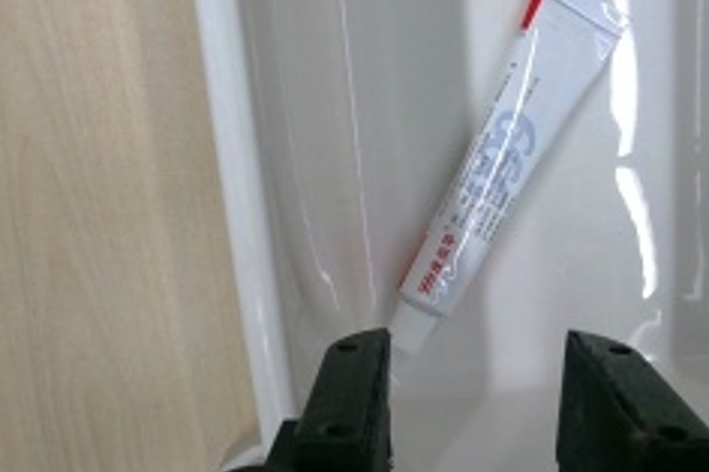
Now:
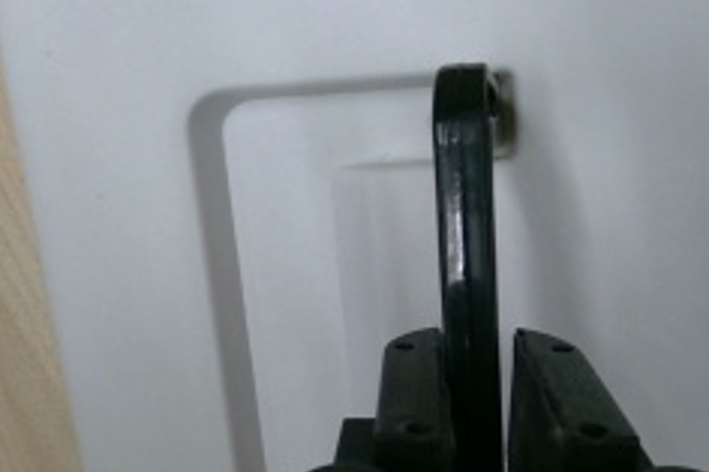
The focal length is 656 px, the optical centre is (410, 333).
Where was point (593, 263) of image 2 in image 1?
out of view
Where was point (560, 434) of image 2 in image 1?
on the gripper
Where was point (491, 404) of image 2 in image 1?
on the gripper
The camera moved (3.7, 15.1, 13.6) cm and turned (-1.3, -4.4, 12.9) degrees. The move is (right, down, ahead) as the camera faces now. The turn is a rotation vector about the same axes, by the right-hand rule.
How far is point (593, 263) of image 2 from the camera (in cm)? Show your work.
Match in image 1: out of view, so can't triangulate
Depth by eye ≈ 12.4 cm
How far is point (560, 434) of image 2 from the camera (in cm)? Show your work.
Match in image 1: it moves with the camera, so can't triangulate
Depth by eye ≈ 7.4 cm
